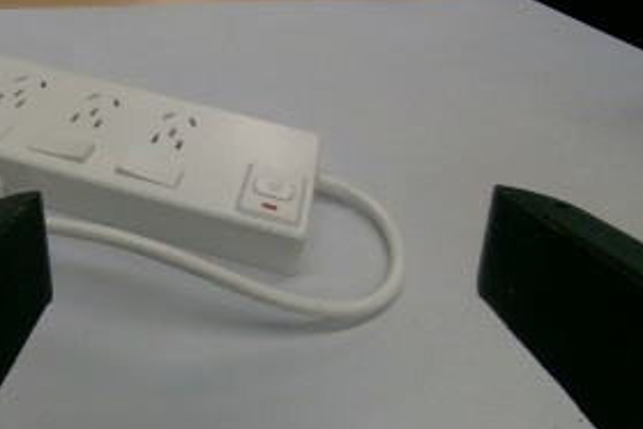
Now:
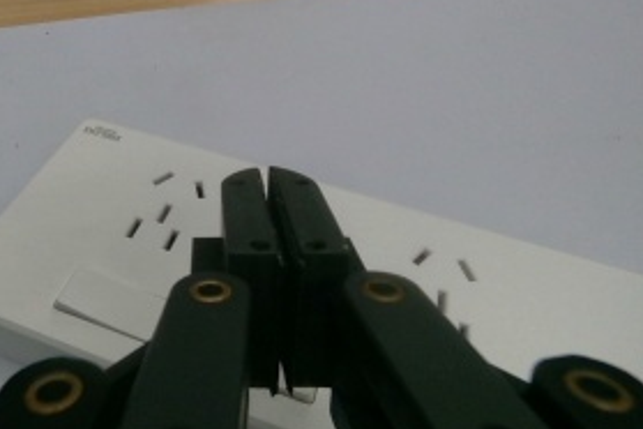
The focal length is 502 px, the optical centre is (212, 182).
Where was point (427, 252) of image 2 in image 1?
[173, 114]
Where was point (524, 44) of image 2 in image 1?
[297, 40]
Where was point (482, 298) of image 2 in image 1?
[196, 132]
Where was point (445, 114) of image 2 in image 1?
[229, 72]
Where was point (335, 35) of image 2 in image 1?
[168, 28]
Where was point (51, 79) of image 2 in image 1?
out of view
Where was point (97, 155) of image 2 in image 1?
out of view
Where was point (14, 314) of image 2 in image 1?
out of view
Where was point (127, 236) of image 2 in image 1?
out of view
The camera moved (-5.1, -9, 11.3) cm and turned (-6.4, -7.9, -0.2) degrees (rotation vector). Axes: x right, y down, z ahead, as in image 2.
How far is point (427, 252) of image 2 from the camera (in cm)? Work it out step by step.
In image 1: (173, 114)
Lens distortion: small
With the camera's turn undone = (173, 114) rotated by (6.4, 7.9, 0.2) degrees = (243, 56)
Disparity in y = 56 - 252 = -196 px
Pixels from centre = 56 - 182 = -126 px
Depth = (focal length * move down - pixels from centre * move ahead) / disparity = (502 * (-9) - (-126) * 11.3) / (-196) = (-4518 - (-1423.8)) / (-196) = -3094.2 / (-196) = 15.8 cm
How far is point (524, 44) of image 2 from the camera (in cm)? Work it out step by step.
In image 1: (297, 40)
Lens distortion: small
With the camera's turn undone = (297, 40) rotated by (6.4, 7.9, 0.2) degrees = (376, -29)
Disparity in x = 376 - 524 = -148 px
Pixels from centre = 376 - 212 = 164 px
Depth = (focal length * move right - pixels from centre * move ahead) / disparity = (502 * (-5.1) - 164 * 11.3) / (-148) = (-2560.2 - 1853.2) / (-148) = -4413.4 / (-148) = 29.8 cm
